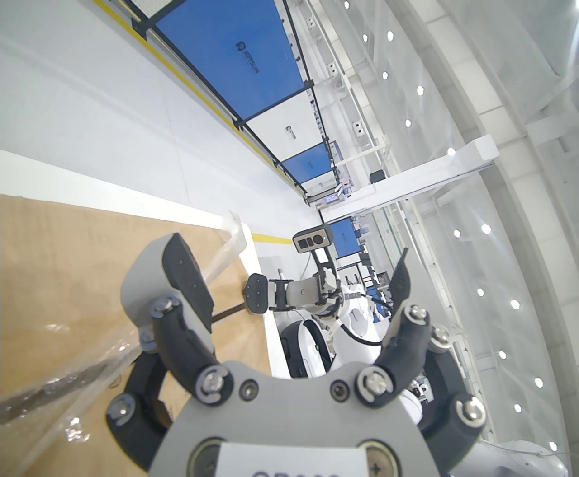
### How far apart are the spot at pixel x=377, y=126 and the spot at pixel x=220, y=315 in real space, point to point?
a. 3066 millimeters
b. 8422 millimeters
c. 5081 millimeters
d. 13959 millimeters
b.

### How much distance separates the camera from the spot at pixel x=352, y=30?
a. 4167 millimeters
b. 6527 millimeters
b.

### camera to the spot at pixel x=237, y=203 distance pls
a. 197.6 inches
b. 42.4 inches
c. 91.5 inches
c.

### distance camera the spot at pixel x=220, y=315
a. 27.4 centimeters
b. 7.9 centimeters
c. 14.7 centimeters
a.

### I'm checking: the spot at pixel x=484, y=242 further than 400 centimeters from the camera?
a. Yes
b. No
a.

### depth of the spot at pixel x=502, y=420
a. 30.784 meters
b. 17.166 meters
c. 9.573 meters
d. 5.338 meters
d.

